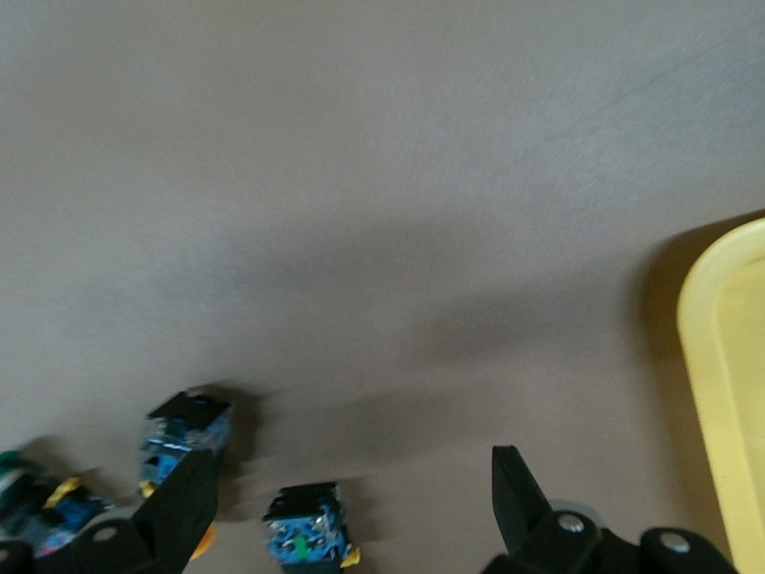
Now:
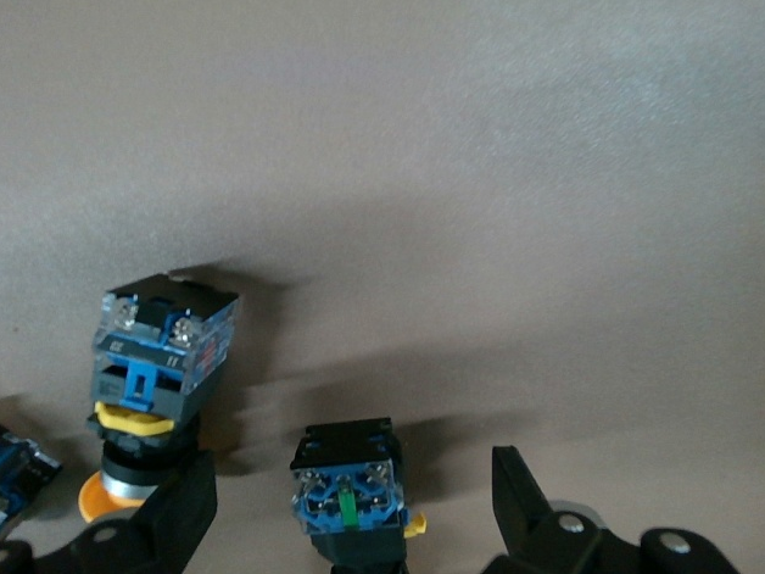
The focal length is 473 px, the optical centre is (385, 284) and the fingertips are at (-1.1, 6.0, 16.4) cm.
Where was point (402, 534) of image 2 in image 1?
[338, 565]
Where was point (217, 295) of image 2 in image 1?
[216, 406]
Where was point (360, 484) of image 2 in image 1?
[308, 531]
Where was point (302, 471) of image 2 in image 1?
[271, 522]
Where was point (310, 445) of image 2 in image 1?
[279, 503]
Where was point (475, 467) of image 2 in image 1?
[396, 517]
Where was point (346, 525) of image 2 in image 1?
[299, 558]
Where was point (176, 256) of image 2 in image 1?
[191, 379]
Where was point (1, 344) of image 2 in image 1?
[85, 435]
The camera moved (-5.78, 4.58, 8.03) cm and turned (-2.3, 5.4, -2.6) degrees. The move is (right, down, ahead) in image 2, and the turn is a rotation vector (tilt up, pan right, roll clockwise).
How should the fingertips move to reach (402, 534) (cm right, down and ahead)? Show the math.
In image 1: (338, 565)
Lens distortion: small
Without the rotation = (338, 565) rotated by (2.3, -5.4, 2.6) degrees = (282, 540)
Disparity in x = 282 − 402 = -120 px
Pixels from centre = 282 − 385 = -103 px
Depth = (focal length × move right − pixels from centre × move ahead) / disparity = (473 × (-5.78) − (-103) × 8.03) / (-120) = (-2733.94 − (-827.09)) / (-120) = -1906.85 / (-120) = 15.9 cm
Right of the camera = (x − centre x) × depth / focal length = (402 − 385) × 15.9 / 473 = 0.6 cm
Down from the camera = (y − centre y) × depth / focal length = (534 − 284) × 15.9 / 473 = 8.4 cm
From the fingertips = (right, down, depth) − fingertips = (0.6, 8.4, 15.9) − (-1.1, 6.0, 16.4) = (1.7, 2.4, -0.5) cm
Would closing now pinch that exact spot? no
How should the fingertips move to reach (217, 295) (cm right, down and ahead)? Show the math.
In image 1: (216, 406)
Lens distortion: small
Without the rotation = (216, 406) rotated by (2.3, -5.4, 2.6) degrees = (161, 381)
Disparity in y = 381 − 295 = 86 px
Pixels from centre = 381 − 284 = 97 px
Depth = (focal length × move down − pixels from centre × move ahead) / disparity = (473 × 4.58 − 97 × 8.03) / 86 = (2166.34 − 778.91) / 86 = 1387.43 / 86 = 16.1 cm
Right of the camera = (x − centre x) × depth / focal length = (217 − 385) × 16.1 / 473 = -5.7 cm
Down from the camera = (y − centre y) × depth / focal length = (295 − 284) × 16.1 / 473 = 0.4 cm
From the fingertips = (right, down, depth) − fingertips = (-5.7, 0.4, 16.1) − (-1.1, 6.0, 16.4) = (-4.6, -5.6, -0.3) cm
Would closing now pinch that exact spot? no
